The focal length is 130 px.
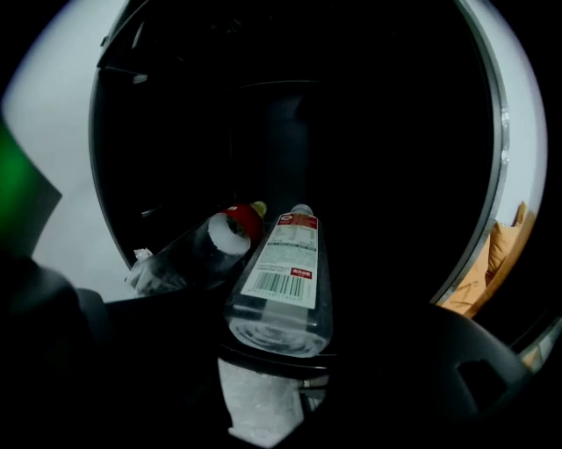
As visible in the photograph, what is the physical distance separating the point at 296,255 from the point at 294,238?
0.018 meters

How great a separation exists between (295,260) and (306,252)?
1.3 centimetres

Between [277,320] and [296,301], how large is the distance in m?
0.016

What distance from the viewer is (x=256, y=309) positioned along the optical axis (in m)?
0.069

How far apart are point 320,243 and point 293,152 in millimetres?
231

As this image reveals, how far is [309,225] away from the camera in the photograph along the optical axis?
126 millimetres

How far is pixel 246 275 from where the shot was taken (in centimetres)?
9.1

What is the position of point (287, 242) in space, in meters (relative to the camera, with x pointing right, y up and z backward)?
(0.006, -0.018, -0.109)

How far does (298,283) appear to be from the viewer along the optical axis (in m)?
0.080

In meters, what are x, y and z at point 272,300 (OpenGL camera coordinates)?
(-0.005, -0.047, -0.071)

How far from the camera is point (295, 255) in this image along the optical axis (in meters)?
0.099

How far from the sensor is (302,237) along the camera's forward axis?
0.374 ft

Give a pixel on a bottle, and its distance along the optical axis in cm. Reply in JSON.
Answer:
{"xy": [284, 281], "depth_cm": 8.0}

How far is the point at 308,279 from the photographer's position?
0.276 feet

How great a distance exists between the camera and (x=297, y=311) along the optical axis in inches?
2.61
